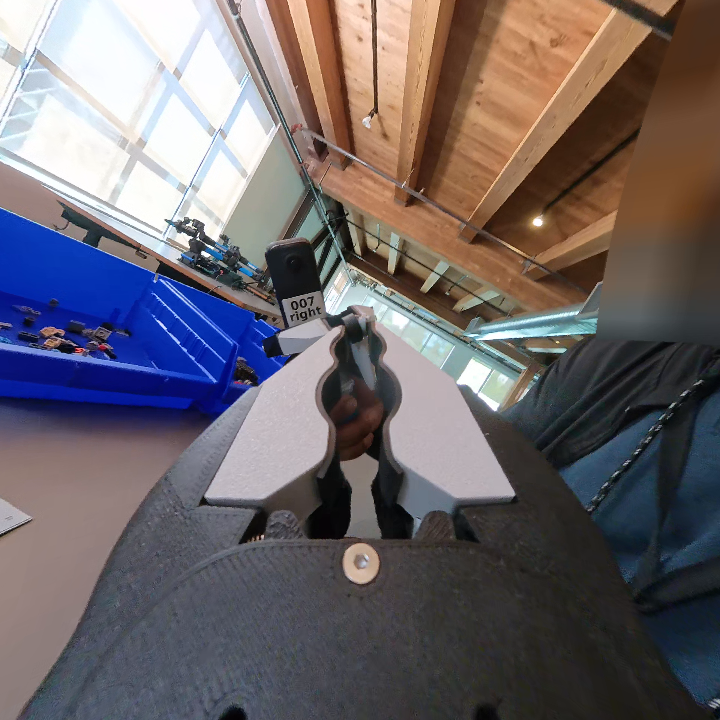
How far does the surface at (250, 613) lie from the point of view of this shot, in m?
0.045 metres
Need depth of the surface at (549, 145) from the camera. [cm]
255.7 centimetres
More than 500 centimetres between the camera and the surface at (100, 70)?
no
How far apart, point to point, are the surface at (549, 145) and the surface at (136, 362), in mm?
3398 millimetres
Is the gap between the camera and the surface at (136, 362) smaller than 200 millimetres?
no
